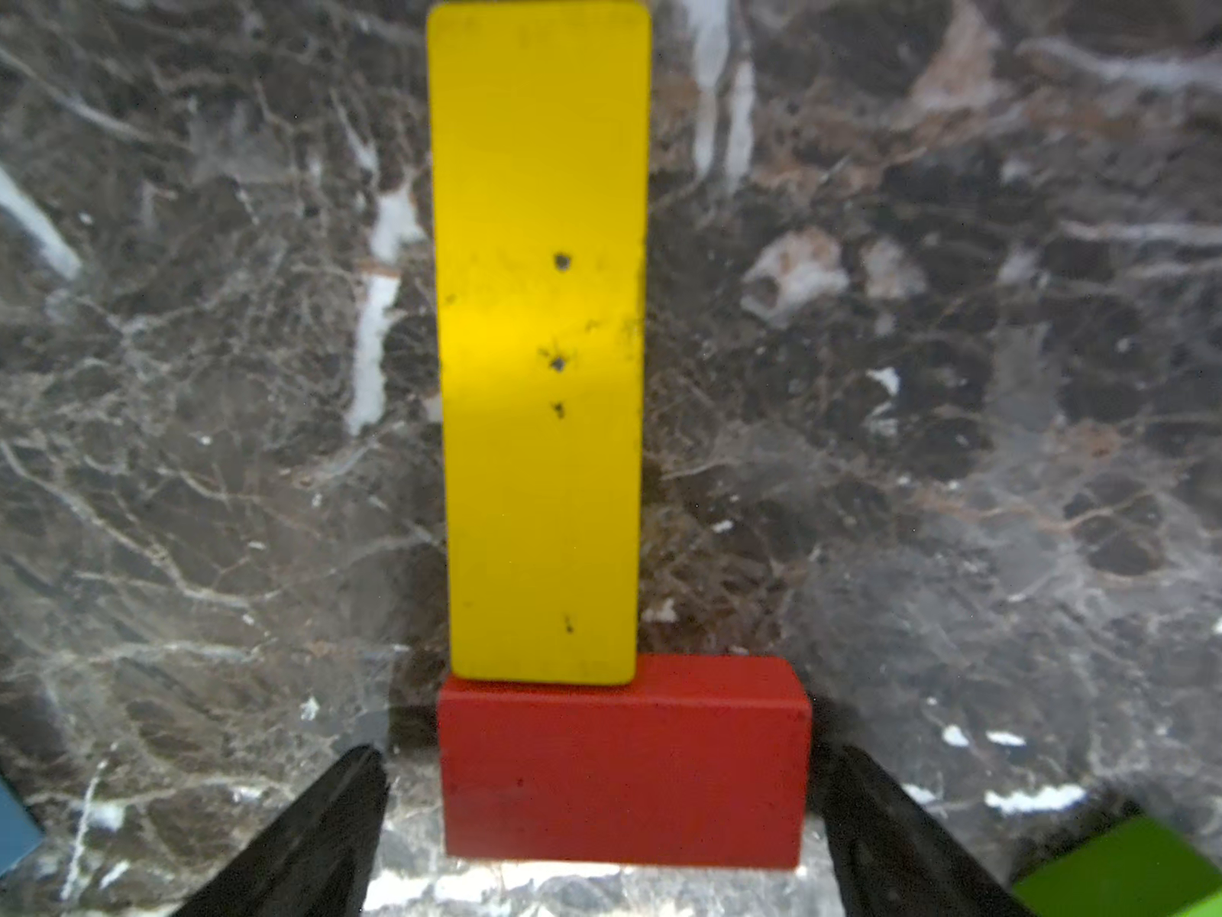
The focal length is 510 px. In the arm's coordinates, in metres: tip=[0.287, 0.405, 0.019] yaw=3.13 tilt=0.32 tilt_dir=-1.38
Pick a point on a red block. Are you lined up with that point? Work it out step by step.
Red block: at (657, 772)
Going straight down, the gripper lands at: (604, 758)
Error right in the image ≈ 0.009 m
Error up in the image ≈ 0.007 m, after correcting for the viewing angle (in raw pixels, the point is below the landing spot)
Image right, in the arm's axes = (cos(yaw), sin(yaw)) = (cos(3.13), sin(3.13)) = (-1.000, 0.012)
Image up, in the arm's axes = (-sin(yaw), cos(yaw)) = (-0.012, -1.000)
Move = error right · image right + error up · image up = 0.009 · (-1.000, 0.012) + 0.007 · (-0.012, -1.000) = (-0.009, -0.007) m
Target = tip + move = (0.287, 0.405) + (-0.009, -0.007) = (0.278, 0.398) m
Length of the move = √((-0.009)² + (-0.007)²) = 0.011 m
Lined up (within 0.02 m)? 0.011 < 0.02, so yes
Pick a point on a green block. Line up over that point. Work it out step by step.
Green block: at (1136, 873)
Going straight down, the gripper lands at: (604, 758)
Error right in the image ≈ 0.093 m
Error up in the image ≈ -0.014 m
Image right, in the arm's axes = (cos(yaw), sin(yaw)) = (cos(3.13), sin(3.13)) = (-1.000, 0.012)
Image up, in the arm's axes = (-sin(yaw), cos(yaw)) = (-0.012, -1.000)
Move = error right · image right + error up · image up = 0.093 · (-1.000, 0.012) + (-0.014) · (-0.012, -1.000) = (-0.093, 0.015) m
Target = tip + move = (0.287, 0.405) + (-0.093, 0.015) = (0.194, 0.420) m
Length of the move = √((-0.093)² + 0.015²) = 0.094 m
Lined up to begin with (within 0.02 m)? 0.094 ≥ 0.02, so no
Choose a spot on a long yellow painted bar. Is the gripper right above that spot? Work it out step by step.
Long yellow painted bar: at (540, 71)
Going straight down, the gripper lands at: (604, 758)
Error right in the image ≈ -0.009 m
Error up in the image ≈ 0.102 m
Image right, in the arm's axes = (cos(yaw), sin(yaw)) = (cos(3.13), sin(3.13)) = (-1.000, 0.012)
Image up, in the arm's axes = (-sin(yaw), cos(yaw)) = (-0.012, -1.000)
Move = error right · image right + error up · image up = -0.009 · (-1.000, 0.012) + 0.102 · (-0.012, -1.000) = (0.008, -0.102) m
Target = tip + move = (0.287, 0.405) + (0.008, -0.102) = (0.295, 0.303) m
Length of the move = √(0.008² + (-0.102)²) = 0.102 m
Lined up (within 0.02 m)? 0.102 ≥ 0.02, so no
